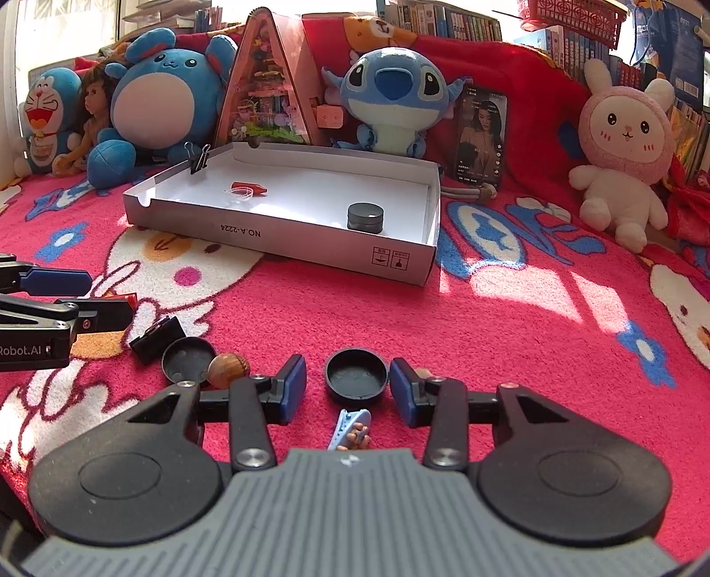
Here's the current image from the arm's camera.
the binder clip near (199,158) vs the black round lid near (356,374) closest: The black round lid
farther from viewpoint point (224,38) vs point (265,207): Point (224,38)
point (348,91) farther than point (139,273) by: 167 mm
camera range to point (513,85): 410 mm
